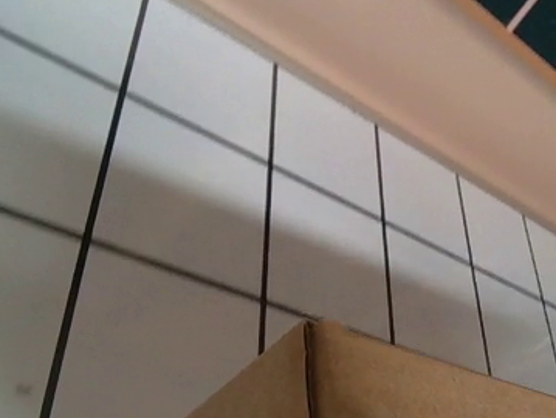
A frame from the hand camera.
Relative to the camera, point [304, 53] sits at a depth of 0.486 m.
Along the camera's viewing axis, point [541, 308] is 0.524 m out.
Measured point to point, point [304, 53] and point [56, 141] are 0.230 m apart.
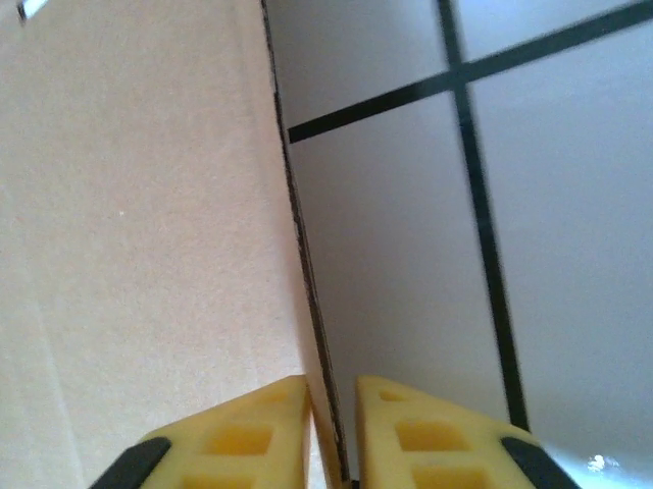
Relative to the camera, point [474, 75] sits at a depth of 0.081 m.
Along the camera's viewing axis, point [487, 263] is 0.086 m out.
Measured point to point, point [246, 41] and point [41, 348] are 0.180 m apart.
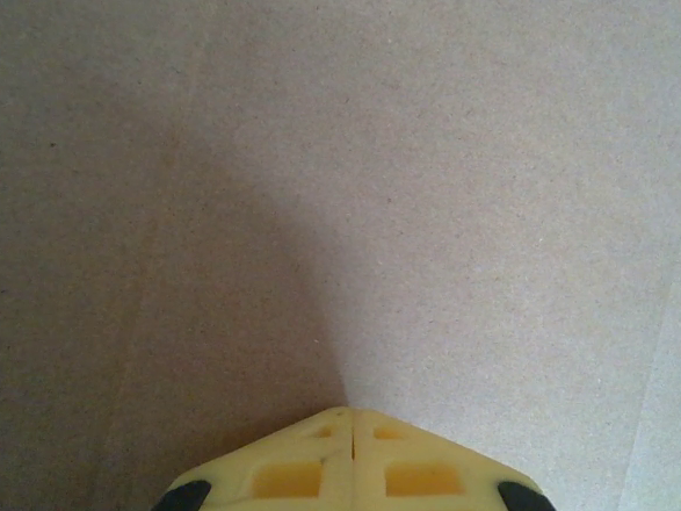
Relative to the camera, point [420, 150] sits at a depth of 0.101 m.
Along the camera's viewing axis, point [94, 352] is 0.073 m out.
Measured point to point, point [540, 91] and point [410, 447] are 0.094 m apart.
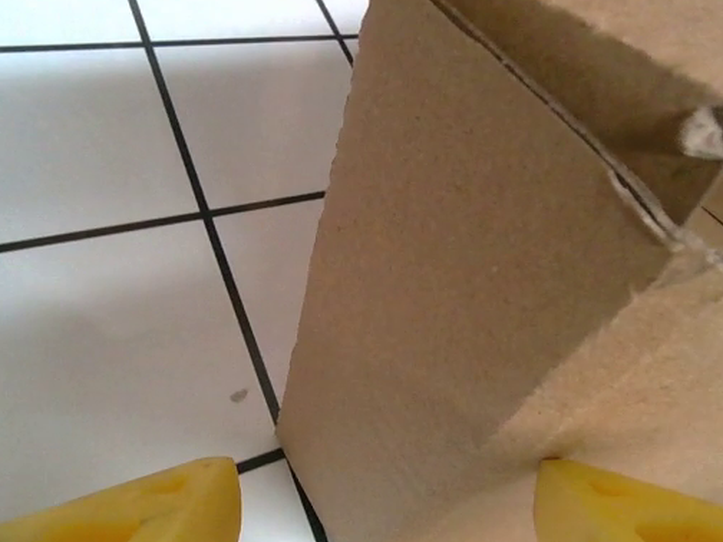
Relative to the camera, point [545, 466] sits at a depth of 0.088 m.
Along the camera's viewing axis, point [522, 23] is 0.062 m out.
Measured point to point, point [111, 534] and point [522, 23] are 0.080 m apart.
